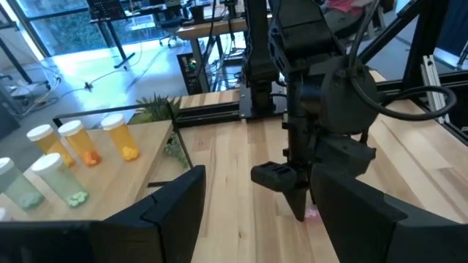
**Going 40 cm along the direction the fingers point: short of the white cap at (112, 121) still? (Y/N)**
N.

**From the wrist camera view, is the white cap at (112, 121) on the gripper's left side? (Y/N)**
Y.

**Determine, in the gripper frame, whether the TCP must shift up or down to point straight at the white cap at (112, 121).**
Down.

